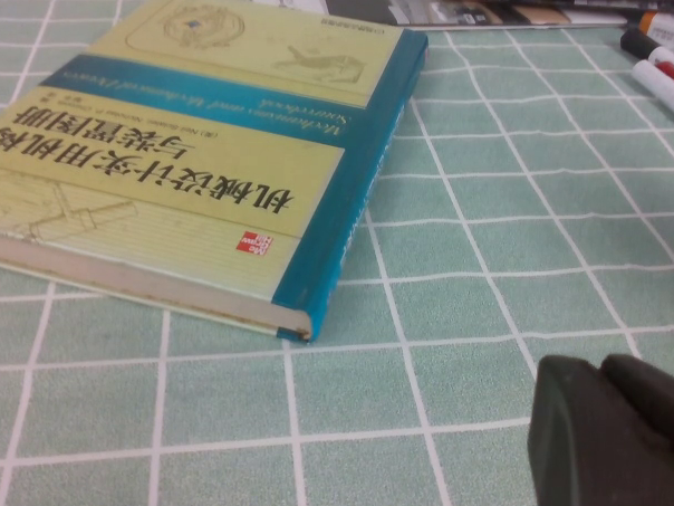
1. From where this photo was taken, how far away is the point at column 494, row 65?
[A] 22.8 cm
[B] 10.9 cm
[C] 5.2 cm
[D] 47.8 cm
D
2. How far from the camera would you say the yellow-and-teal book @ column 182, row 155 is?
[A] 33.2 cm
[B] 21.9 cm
A
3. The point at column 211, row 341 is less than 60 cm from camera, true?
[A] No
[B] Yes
B
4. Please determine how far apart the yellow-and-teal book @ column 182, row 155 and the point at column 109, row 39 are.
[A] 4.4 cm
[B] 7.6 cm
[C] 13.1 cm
C
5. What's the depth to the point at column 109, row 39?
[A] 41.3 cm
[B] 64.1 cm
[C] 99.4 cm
A
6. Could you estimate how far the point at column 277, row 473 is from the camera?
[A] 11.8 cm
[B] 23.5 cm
B
